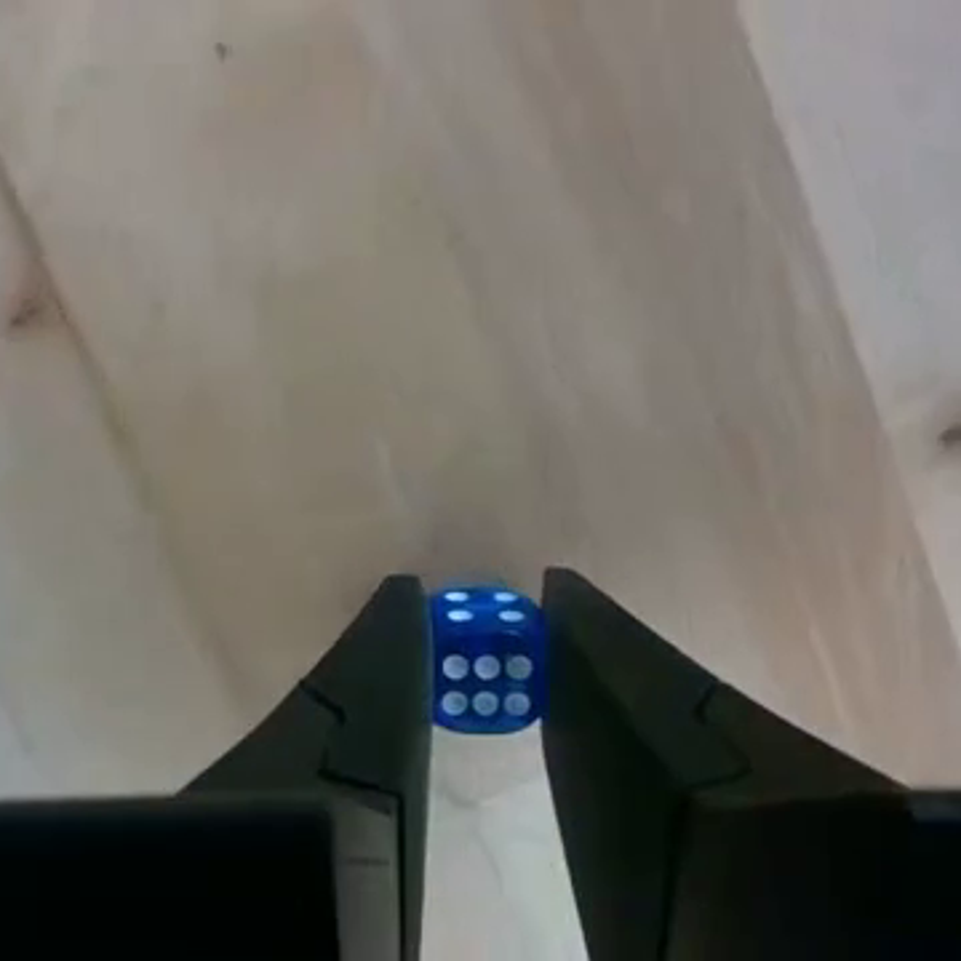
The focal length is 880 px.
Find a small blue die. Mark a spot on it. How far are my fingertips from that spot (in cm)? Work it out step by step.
Where the fingertips would meet: pixel (499, 630), depth ~ 10.9 cm
Small blue die: pixel (489, 631), depth ~ 10.2 cm
Ahead = object depth - fingertip depth = 10.2 - 10.9 = -0.7 cm
Right of the fingertips ~ -0.2 cm
Down from the fingertips ~ -0.1 cm
Distance = sqrt(ahead**2 + right**2 + down**2) = sqrt((-0.7)**2 + (-0.2)**2 + (-0.1)**2) = 0.7 cm
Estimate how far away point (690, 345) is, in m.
0.111
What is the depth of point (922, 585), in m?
0.118
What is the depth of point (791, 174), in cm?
10.8
